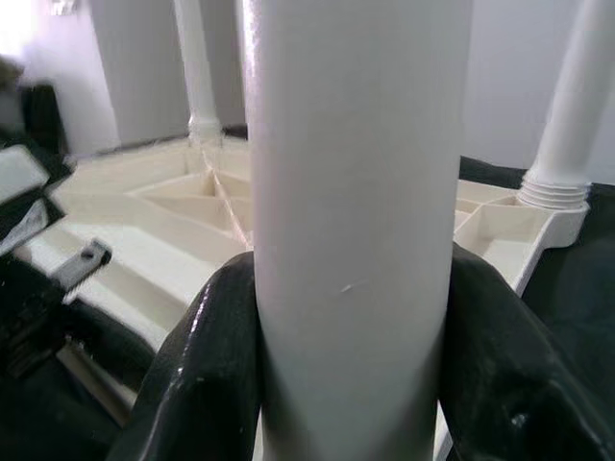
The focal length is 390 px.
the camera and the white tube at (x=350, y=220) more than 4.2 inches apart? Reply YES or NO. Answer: NO.
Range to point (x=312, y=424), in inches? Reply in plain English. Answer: The range from the camera to point (x=312, y=424) is 2.6 inches.
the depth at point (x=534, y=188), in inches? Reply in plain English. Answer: In camera coordinates, point (x=534, y=188) has a depth of 13.1 inches.
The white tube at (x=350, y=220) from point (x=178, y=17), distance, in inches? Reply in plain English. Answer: A straight line from the white tube at (x=350, y=220) to point (x=178, y=17) would be 23.9 inches long.
